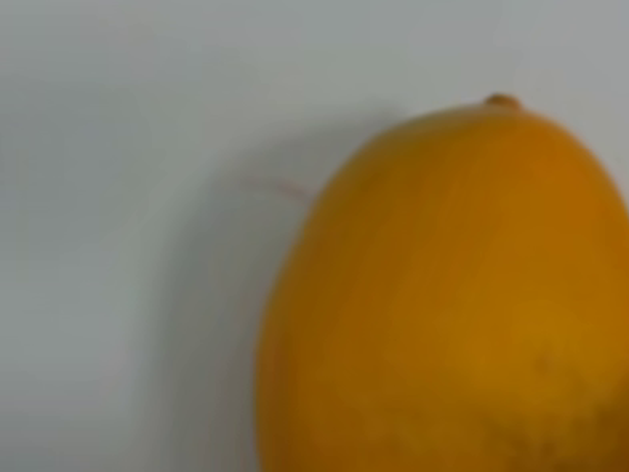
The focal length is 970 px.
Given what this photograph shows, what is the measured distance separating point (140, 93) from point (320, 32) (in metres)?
0.030

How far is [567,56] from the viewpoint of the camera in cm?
15.2

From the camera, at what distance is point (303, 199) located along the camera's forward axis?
147 mm

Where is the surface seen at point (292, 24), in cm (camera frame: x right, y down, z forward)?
(-0.4, -3.3, 15.3)

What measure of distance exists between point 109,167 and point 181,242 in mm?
16

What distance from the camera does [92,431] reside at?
0.442 feet

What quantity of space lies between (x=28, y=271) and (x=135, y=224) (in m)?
0.017

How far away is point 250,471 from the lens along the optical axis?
135 millimetres

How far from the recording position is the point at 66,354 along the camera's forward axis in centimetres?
13.7

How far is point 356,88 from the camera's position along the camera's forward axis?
0.492 ft

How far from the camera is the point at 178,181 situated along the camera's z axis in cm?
14.5

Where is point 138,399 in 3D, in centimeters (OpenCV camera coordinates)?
(-2.5, 2.3, 13.7)

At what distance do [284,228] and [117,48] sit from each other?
39 mm

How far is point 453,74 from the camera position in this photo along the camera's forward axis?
0.496 ft

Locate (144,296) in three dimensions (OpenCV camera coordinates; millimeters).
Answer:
(-25, 9, 141)

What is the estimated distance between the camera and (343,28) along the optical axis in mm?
153
